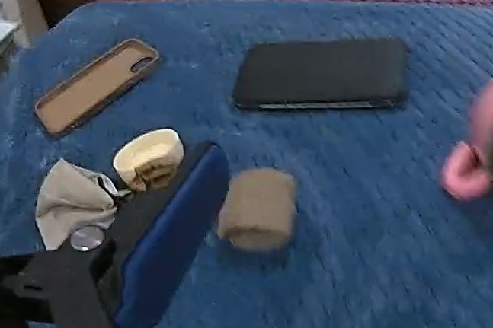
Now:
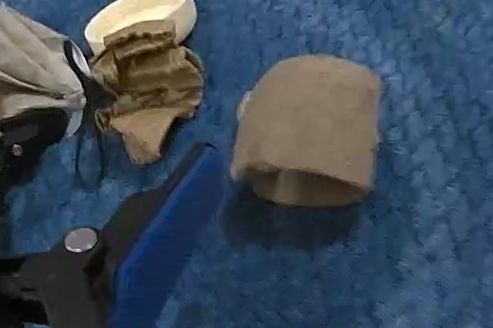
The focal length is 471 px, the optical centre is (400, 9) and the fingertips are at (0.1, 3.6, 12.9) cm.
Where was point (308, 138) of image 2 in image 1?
[256, 209]
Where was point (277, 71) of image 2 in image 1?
[237, 178]
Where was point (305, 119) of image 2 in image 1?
[254, 199]
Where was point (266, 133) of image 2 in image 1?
[234, 211]
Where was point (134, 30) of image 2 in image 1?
[152, 163]
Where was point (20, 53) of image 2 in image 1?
[77, 181]
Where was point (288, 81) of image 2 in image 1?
[243, 183]
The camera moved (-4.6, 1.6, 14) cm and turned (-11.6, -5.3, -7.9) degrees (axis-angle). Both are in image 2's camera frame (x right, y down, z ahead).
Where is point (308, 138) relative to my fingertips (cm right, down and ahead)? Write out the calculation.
Same point in image 1: (256, 209)
Lens distortion: too large to triangulate
Depth by eye ≈ 14.7 cm
Right of the camera ≈ -3.0 cm
Down from the camera ≈ 4.2 cm
From the fingertips = (right, down, depth) - fingertips = (-3.0, 4.2, 14.7) - (0.1, 3.6, 12.9) = (-3.1, 0.6, 1.8) cm
Between the fingers? no
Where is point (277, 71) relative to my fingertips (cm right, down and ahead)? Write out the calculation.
Same point in image 1: (237, 178)
Lens distortion: too large to triangulate
Depth by eye ≈ 17.5 cm
Right of the camera ≈ -4.7 cm
Down from the camera ≈ 2.4 cm
From the fingertips = (right, down, depth) - fingertips = (-4.7, 2.4, 17.5) - (0.1, 3.6, 12.9) = (-4.8, -1.2, 4.6) cm
Between the fingers? no
